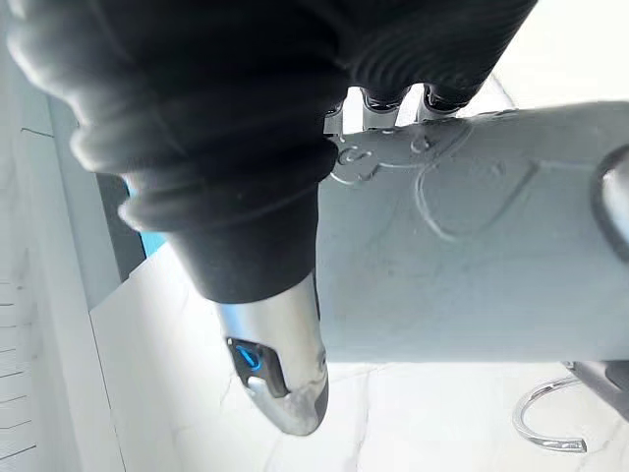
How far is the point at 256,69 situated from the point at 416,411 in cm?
49.6

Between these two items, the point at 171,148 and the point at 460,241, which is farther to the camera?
the point at 460,241

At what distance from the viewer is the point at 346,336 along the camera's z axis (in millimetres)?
107

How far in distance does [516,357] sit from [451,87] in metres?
0.092

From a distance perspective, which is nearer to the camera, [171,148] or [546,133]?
[171,148]

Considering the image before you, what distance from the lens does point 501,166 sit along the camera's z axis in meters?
0.092

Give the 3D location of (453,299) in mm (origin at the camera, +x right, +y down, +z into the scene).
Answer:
(47, 17, 95)

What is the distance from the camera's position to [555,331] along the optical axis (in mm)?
92

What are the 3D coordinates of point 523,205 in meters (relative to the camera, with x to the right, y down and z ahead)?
(0.065, -0.012, 0.089)

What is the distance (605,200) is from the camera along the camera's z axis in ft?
0.270

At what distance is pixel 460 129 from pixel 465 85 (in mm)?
13

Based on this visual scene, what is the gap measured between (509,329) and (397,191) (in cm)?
5.6

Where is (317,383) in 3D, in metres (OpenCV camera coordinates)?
(0.004, 0.040, 0.088)

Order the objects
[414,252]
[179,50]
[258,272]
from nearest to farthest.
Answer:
[179,50] < [258,272] < [414,252]

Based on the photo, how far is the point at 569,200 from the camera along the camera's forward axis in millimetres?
86

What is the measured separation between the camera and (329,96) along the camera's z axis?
0.061 meters

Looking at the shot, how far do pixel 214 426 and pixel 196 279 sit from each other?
675 millimetres

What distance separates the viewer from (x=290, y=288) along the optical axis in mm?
74

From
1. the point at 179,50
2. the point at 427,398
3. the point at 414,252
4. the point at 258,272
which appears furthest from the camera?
the point at 427,398

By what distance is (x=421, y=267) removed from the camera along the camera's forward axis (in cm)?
9.6

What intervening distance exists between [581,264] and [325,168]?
8.0cm

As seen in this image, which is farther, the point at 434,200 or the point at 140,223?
the point at 434,200

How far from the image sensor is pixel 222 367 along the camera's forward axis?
2.049ft
